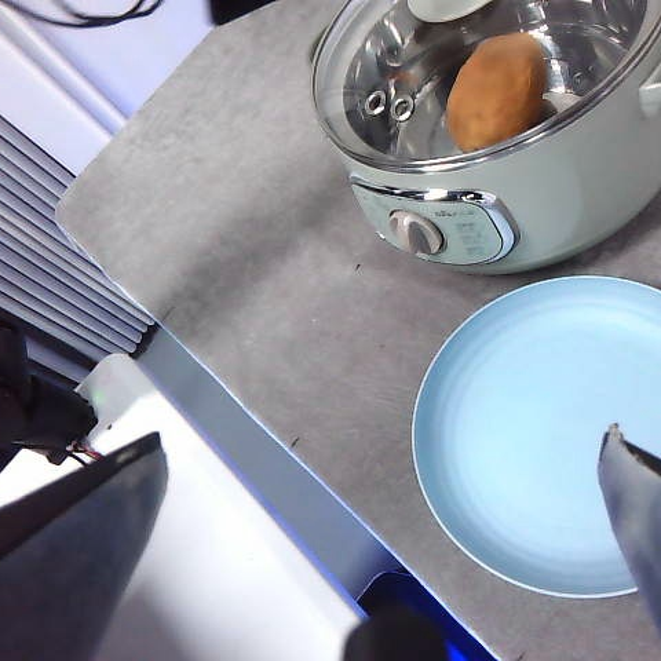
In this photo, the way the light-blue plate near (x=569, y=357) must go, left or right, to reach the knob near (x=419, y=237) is left.
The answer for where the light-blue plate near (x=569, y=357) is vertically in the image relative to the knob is down.
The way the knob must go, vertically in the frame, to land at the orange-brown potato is up.
